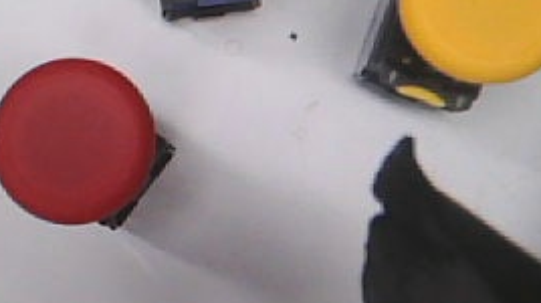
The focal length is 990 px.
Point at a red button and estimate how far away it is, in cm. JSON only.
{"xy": [73, 134], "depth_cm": 22.6}
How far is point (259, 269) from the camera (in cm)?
29.1
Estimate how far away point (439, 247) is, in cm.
10.4
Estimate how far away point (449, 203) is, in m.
0.11
